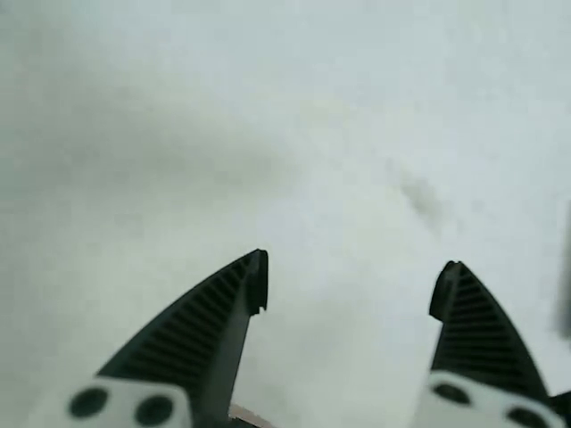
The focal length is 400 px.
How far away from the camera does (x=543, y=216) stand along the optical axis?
0.198 meters

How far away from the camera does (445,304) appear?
0.348 feet

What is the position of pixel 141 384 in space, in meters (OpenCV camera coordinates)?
(-0.026, 0.033, 0.077)

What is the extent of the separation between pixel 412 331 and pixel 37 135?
0.224 metres

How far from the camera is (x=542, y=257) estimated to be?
0.207 meters

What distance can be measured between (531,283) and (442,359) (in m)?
0.163

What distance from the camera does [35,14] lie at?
175mm

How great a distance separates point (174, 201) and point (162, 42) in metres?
0.076

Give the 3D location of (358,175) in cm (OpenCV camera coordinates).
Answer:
(3.8, -1.6, 19.7)

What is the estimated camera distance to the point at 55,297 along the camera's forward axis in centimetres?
24.1

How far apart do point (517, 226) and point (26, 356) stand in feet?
0.989

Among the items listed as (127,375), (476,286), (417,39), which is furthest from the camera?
(417,39)

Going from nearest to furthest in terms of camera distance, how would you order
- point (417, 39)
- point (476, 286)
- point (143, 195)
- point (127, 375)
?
point (127, 375)
point (476, 286)
point (417, 39)
point (143, 195)

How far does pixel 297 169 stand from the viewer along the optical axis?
197 mm

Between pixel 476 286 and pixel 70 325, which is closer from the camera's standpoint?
pixel 476 286

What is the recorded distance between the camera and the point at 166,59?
0.179m

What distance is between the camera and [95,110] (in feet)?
0.626

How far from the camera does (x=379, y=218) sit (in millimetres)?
206

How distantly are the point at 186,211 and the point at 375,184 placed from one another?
0.097m

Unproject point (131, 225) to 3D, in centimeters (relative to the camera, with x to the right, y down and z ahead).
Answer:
(-7.9, 0.9, 21.7)

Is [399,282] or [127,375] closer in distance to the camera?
[127,375]

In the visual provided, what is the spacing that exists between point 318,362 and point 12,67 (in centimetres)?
22.5

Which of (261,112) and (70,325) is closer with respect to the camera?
(261,112)
